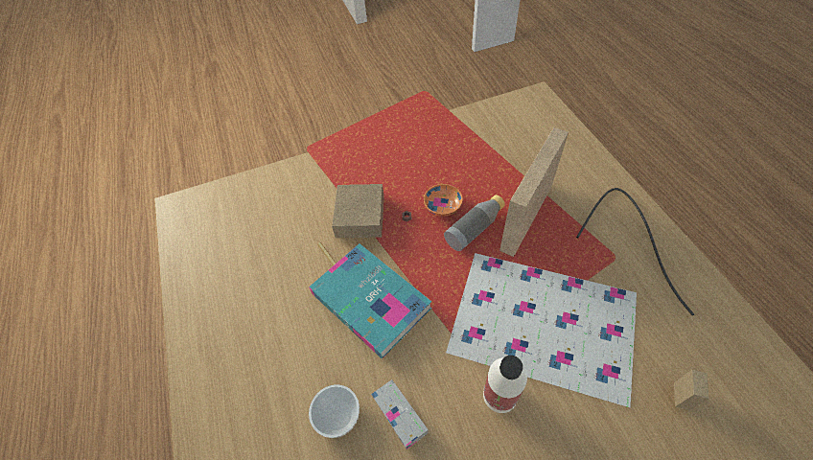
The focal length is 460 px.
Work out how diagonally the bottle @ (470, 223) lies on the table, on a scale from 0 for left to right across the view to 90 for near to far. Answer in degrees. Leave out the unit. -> 44
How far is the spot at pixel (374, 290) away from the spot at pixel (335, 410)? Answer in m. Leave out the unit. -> 0.210
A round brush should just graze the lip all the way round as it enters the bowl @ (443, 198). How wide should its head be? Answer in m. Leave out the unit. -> 0.077
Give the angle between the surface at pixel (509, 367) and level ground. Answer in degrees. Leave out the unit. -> 0
